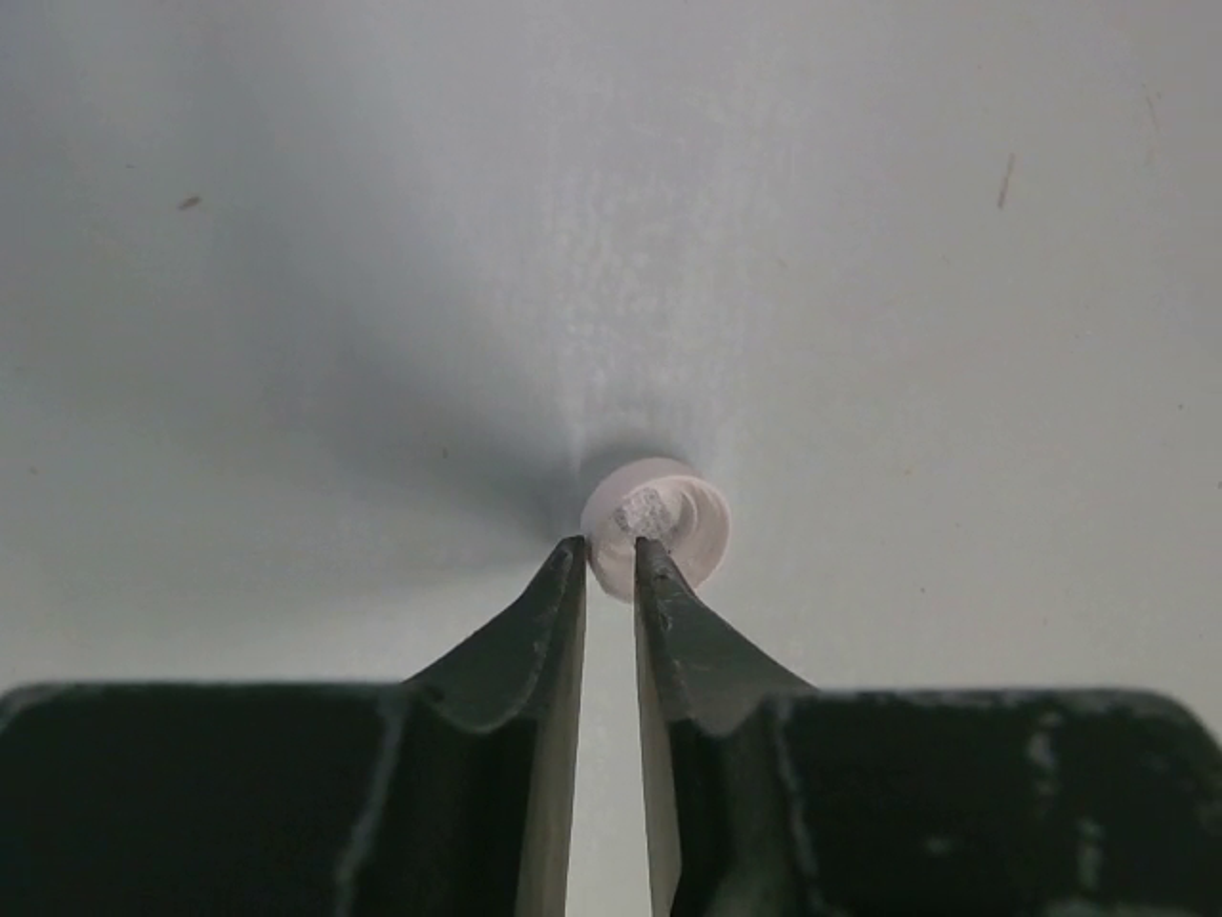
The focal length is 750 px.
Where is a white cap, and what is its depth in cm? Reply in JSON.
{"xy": [652, 497], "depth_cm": 14.8}
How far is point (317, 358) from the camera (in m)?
0.120
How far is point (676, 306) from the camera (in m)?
0.138
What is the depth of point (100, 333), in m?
0.108
